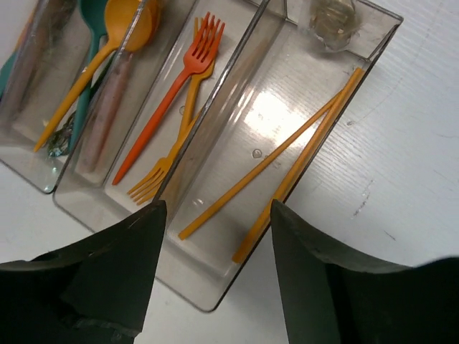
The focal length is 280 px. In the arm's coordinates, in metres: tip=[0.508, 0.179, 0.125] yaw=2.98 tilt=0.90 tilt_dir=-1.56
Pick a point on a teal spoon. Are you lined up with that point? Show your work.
Teal spoon: pixel (91, 10)
Spot straight below the gripper: (247, 194)
Gap right in the image ≈ -0.135 m
Gap up in the image ≈ 0.160 m
Image right, in the arm's axes = (cos(yaw), sin(yaw)) = (cos(2.98), sin(2.98)) = (-0.987, 0.161)
Image up, in the arm's axes = (-sin(yaw), cos(yaw)) = (-0.161, -0.987)
Move = gap right × image right + gap up × image up = -0.135 × (-0.987, 0.161) + 0.160 × (-0.161, -0.987) = (0.107, -0.180) m
New position = tip + move = (0.508, 0.179) + (0.107, -0.180) = (0.615, -0.001) m
Distance to move = √(0.107² + (-0.180)²) = 0.209 m
Lined up (within 0.02 m)? 0.209 ≥ 0.02, so no
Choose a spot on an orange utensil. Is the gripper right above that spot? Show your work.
Orange utensil: pixel (201, 53)
Spot straight below the gripper: (247, 194)
Gap right in the image ≈ -0.039 m
Gap up in the image ≈ 0.123 m
Image right, in the arm's axes = (cos(yaw), sin(yaw)) = (cos(2.98), sin(2.98)) = (-0.987, 0.161)
Image up, in the arm's axes = (-sin(yaw), cos(yaw)) = (-0.161, -0.987)
Move = gap right × image right + gap up × image up = -0.039 × (-0.987, 0.161) + 0.123 × (-0.161, -0.987) = (0.019, -0.128) m
New position = tip + move = (0.508, 0.179) + (0.019, -0.128) = (0.527, 0.051) m
Distance to move = √(0.019² + (-0.128)²) = 0.129 m
Lined up (within 0.02 m)? 0.129 ≥ 0.02, so no
